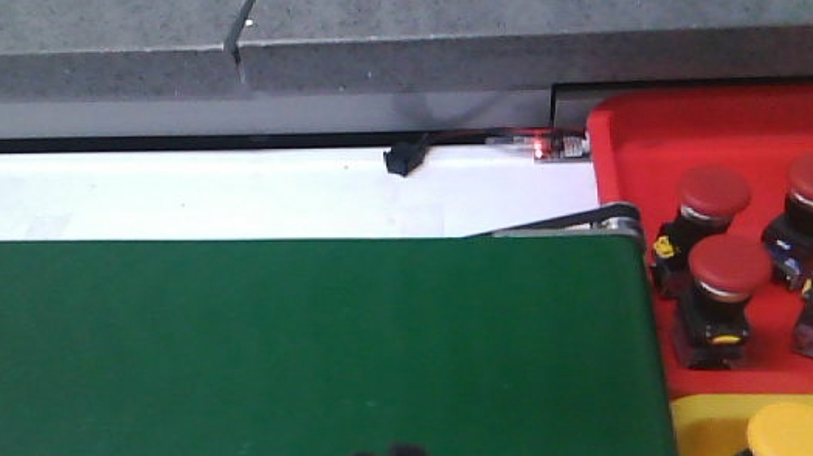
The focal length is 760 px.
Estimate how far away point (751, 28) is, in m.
0.473
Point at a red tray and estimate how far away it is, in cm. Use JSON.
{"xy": [650, 137], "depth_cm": 54.6}
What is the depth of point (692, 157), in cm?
53.9
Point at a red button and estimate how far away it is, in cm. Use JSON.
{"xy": [716, 191], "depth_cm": 40.5}
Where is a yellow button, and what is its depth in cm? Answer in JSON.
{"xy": [798, 444], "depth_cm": 30.3}
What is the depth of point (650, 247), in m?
0.487
